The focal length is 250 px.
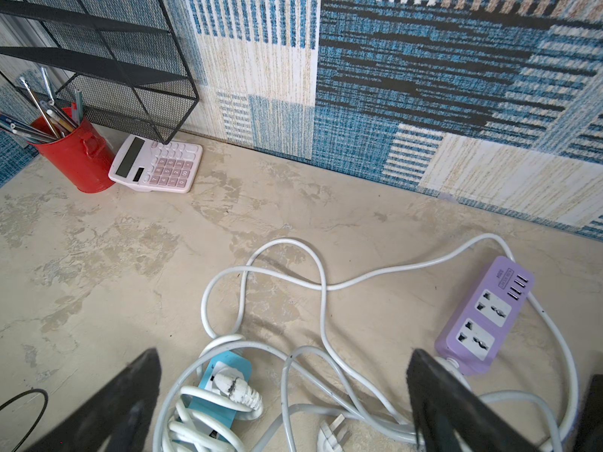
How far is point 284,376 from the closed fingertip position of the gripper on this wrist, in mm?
222

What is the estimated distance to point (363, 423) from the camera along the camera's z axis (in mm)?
307

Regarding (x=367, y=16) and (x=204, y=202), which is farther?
(x=204, y=202)

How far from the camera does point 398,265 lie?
16.08 inches

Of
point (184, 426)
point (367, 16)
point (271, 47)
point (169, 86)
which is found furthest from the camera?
point (169, 86)

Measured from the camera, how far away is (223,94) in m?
0.484

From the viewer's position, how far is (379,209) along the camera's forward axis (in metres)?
0.460

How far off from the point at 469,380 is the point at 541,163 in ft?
1.002

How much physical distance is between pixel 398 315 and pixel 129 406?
0.356 meters

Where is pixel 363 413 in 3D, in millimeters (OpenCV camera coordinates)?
(70, 200, 299)

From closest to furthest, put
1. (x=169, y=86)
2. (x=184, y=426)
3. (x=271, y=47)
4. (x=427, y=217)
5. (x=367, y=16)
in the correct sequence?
(x=184, y=426) < (x=367, y=16) < (x=271, y=47) < (x=427, y=217) < (x=169, y=86)

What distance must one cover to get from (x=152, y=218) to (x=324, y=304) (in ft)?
1.103

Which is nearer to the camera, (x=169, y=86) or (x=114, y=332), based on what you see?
(x=114, y=332)

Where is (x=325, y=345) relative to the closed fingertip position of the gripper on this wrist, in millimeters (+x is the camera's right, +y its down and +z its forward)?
(36, 97, 245)

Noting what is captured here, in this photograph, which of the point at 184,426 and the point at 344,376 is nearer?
the point at 184,426

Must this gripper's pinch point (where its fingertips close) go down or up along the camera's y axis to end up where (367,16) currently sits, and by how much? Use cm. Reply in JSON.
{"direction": "up", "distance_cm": 29.8}

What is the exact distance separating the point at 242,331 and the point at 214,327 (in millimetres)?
41

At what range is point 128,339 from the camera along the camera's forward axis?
34.4 centimetres

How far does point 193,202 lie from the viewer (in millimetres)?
466

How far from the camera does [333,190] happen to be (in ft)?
1.580

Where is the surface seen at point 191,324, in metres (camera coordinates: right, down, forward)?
(-0.160, 0.132, 0.357)

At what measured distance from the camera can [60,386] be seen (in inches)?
12.35

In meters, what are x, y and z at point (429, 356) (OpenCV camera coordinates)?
(0.045, 0.043, 0.094)

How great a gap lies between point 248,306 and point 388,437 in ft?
0.735

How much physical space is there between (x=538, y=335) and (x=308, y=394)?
1.029 feet

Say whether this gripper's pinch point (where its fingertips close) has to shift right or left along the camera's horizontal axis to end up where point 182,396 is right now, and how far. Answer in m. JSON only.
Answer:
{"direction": "left", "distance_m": 0.126}

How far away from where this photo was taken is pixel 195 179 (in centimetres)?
49.5
